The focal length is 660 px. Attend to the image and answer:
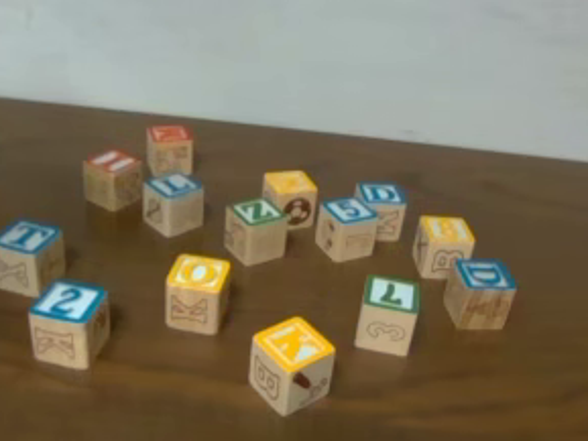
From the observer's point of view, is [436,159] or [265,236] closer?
[265,236]

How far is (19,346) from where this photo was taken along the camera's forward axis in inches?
13.33

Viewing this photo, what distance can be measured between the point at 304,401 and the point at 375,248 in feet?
0.517

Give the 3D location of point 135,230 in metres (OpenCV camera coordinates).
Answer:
(-0.107, 0.007, 0.444)

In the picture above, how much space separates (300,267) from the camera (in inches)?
16.74

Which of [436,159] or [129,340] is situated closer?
[129,340]

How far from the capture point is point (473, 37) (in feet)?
1.882

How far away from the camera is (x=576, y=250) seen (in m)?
0.479

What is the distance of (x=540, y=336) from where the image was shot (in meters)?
0.390

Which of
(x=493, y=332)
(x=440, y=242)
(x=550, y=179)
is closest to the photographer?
(x=493, y=332)

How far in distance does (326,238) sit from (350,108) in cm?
21.2

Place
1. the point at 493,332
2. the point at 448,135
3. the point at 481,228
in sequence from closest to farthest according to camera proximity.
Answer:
1. the point at 493,332
2. the point at 481,228
3. the point at 448,135

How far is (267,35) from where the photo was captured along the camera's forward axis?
1.905 feet

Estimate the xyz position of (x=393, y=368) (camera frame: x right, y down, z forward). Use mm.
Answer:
(53, 80, 353)

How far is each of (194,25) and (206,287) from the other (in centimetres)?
31.1

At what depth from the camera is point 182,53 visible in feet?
1.937

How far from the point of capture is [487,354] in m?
0.371

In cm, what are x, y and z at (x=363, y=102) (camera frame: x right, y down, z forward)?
(6.3, -10.8, 60.7)

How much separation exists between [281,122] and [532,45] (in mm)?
231

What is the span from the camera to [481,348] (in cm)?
37.5

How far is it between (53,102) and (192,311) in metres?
0.350

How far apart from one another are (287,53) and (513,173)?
226 millimetres

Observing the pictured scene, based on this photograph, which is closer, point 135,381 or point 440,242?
point 135,381
